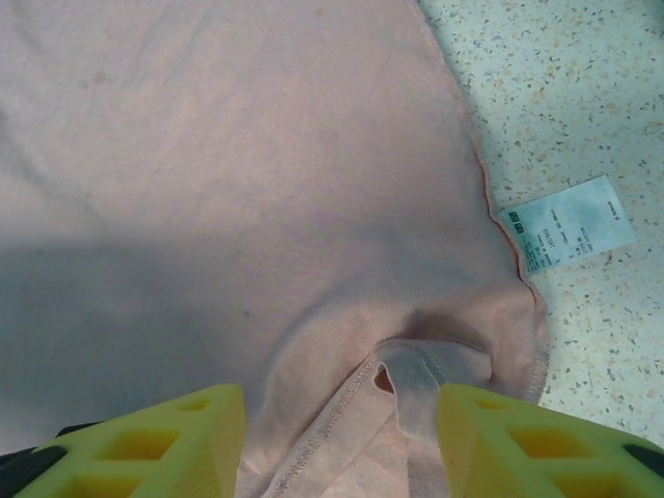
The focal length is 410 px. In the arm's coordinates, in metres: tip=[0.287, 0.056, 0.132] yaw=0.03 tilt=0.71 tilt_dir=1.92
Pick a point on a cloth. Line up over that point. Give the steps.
Cloth: pixel (245, 199)
Going straight down, the gripper lands at: (395, 370)
Offset right in the picture: about -0.091 m
Offset up in the picture: about 0.099 m
Picture right, in the arm's axes = (cos(yaw), sin(yaw)) = (cos(0.03), sin(0.03)) = (1.000, 0.030)
Picture up, in the arm's axes = (-sin(yaw), cos(yaw)) = (-0.030, 1.000)
Move = offset right * picture right + offset up * picture up = -0.091 * (1.000, 0.030) + 0.099 * (-0.030, 1.000) = (-0.094, 0.096) m
New position = tip + move = (0.287, 0.056) + (-0.094, 0.096) = (0.193, 0.152) m
Length of the move = sqrt((-0.094)^2 + 0.096^2) = 0.134 m
Already lined up (within 0.02 m)? 0.134 >= 0.02, so no
